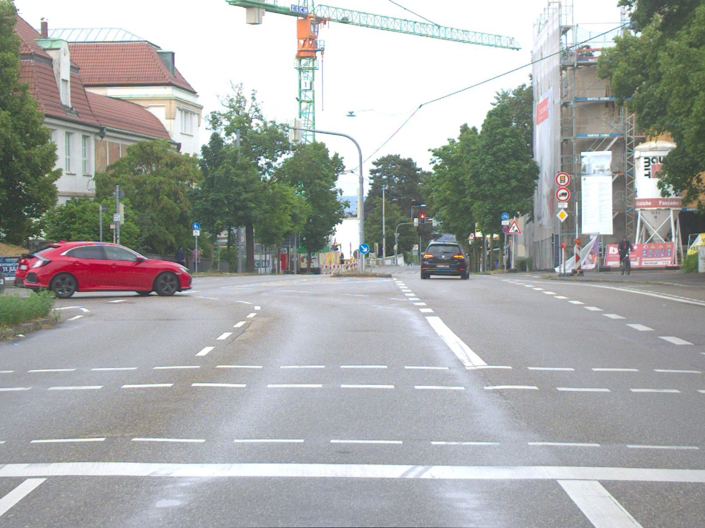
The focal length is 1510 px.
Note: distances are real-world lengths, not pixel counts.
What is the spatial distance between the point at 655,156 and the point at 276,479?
70668mm

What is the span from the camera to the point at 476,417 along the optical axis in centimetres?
1231

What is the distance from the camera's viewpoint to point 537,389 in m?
14.5

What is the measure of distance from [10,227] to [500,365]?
56041 mm

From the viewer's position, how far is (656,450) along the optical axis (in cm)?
1062

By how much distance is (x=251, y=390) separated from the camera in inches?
569

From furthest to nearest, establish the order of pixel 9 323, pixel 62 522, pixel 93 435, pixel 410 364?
1. pixel 9 323
2. pixel 410 364
3. pixel 93 435
4. pixel 62 522

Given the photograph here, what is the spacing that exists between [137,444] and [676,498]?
3.83 meters

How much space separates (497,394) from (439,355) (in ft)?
14.6

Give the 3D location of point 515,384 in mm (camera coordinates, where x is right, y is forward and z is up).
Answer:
(1615, 14971, -1185)

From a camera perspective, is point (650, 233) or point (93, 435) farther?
point (650, 233)

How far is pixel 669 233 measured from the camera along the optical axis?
78.0 metres

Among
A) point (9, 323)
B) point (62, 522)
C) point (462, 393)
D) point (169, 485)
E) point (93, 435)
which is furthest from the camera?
point (9, 323)

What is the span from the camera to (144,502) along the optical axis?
27.5 ft

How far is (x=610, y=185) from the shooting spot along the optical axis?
78.9 metres

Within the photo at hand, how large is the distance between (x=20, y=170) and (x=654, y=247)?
31.9 meters

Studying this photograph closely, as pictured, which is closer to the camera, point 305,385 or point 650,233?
point 305,385

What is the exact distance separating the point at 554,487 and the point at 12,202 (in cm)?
5907

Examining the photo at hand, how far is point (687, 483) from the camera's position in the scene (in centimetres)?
926

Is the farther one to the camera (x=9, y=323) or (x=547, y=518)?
(x=9, y=323)

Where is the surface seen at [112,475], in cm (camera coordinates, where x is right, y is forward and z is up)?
(-147, 925, -129)

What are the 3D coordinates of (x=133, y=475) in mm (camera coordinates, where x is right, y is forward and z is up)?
(-1342, 9254, -1289)

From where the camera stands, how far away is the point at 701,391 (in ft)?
48.0
